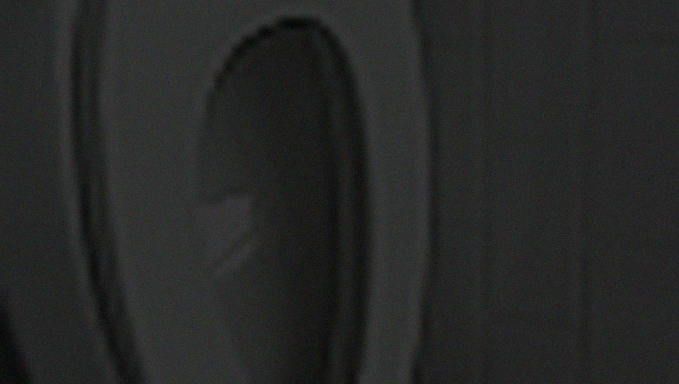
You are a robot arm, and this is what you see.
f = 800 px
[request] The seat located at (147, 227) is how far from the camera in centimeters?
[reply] 36.6 centimeters.
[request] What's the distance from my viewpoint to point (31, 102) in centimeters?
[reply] 34.9 centimeters.
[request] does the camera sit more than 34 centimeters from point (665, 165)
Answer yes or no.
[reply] Yes.
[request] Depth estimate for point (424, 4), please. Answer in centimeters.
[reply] 65.4 centimeters.
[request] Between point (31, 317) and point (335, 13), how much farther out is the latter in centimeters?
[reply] 12.0 centimeters.
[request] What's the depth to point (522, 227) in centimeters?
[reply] 66.0 centimeters.
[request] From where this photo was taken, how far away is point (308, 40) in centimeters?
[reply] 52.1 centimeters.
